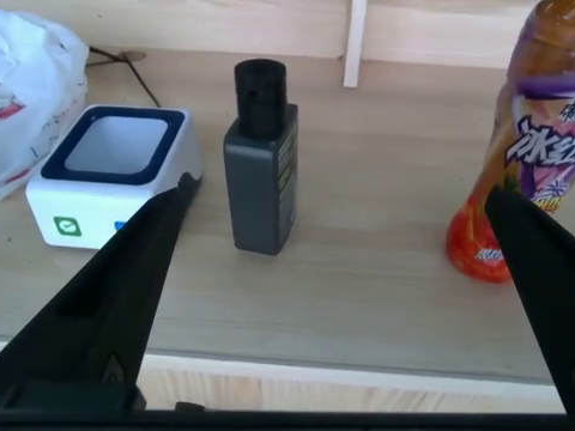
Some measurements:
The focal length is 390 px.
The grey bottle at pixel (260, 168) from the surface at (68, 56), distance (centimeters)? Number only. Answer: 34.1
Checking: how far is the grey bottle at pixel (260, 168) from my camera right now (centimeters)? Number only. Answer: 25.6
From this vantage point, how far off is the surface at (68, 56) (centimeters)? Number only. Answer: 46.0
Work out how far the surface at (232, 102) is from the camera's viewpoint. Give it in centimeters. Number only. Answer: 51.1
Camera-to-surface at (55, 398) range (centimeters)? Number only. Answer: 6.3
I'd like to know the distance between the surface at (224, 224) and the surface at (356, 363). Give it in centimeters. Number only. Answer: 16.1
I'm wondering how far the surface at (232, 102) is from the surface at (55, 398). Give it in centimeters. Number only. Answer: 48.1
